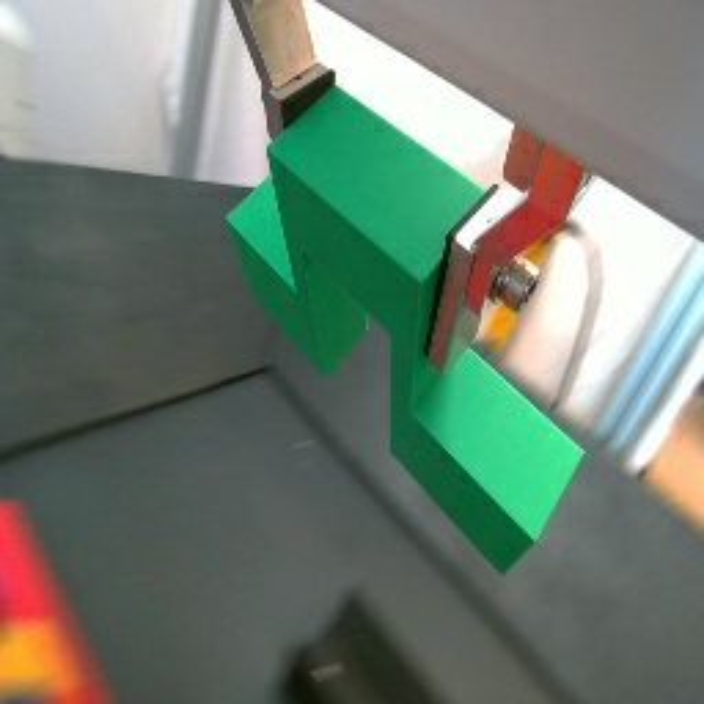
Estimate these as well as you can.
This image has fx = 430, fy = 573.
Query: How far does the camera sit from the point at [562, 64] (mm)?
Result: 61 mm.
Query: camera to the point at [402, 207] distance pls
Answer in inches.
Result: 5 in.
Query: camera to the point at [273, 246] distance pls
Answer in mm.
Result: 192 mm.
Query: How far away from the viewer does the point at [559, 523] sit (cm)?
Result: 50 cm.
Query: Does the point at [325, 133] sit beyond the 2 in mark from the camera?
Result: Yes.
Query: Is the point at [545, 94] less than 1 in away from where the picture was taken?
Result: No.
